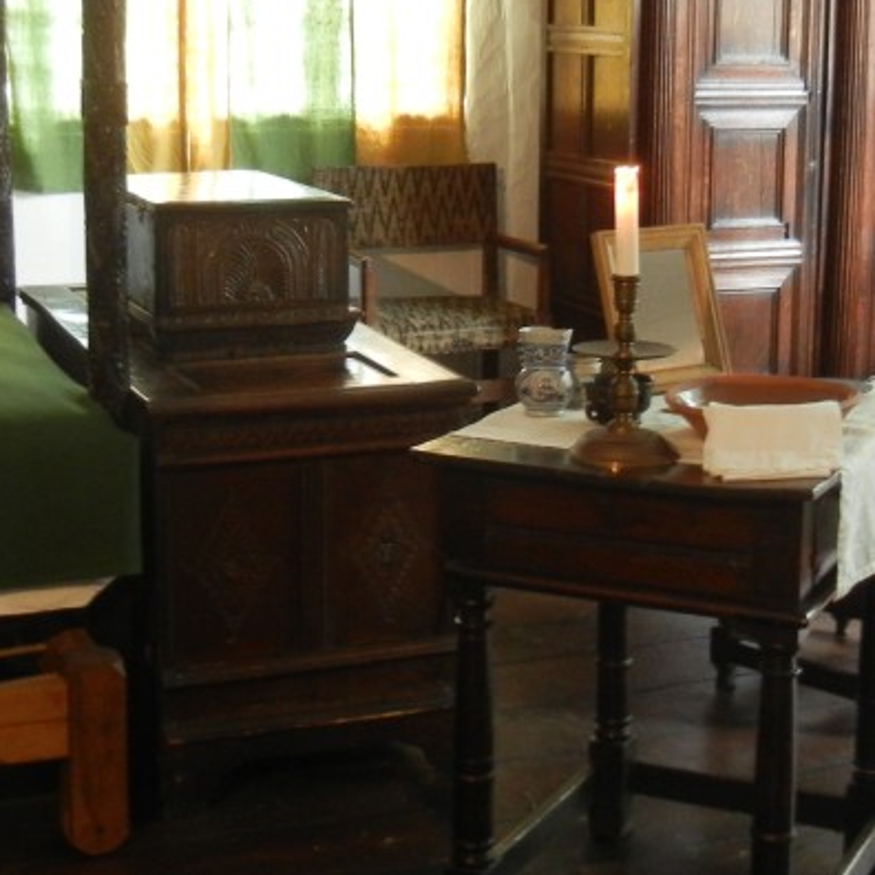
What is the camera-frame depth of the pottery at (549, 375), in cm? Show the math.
Edges: (544, 325), (544, 415)
Physical size across the line of sight: about 13.7 cm
Size in pixels = 415 - 325 = 90 px
Focal length: about 1960 px
Distance from the camera = focal length * physical size / size in pixels = 1960 * 13.7 / 90 = 298.4 cm
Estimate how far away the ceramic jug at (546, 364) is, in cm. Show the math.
Edges: (546, 325), (546, 415)
Physical size across the line of sight: about 13.7 cm
Size in pixels = 415 - 325 = 90 px
Distance from the camera = focal length * physical size / size in pixels = 1960 * 13.7 / 90 = 298.4 cm
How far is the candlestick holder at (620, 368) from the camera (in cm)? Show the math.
Edges: (635, 275), (588, 469)
Physical size across the line of sight: about 28.0 cm
Size in pixels = sqrt((635 - 588)^2 + (469 - 275)^2) = 200 px
Distance from the camera = focal length * physical size / size in pixels = 1960 * 28.0 / 200 = 274.4 cm
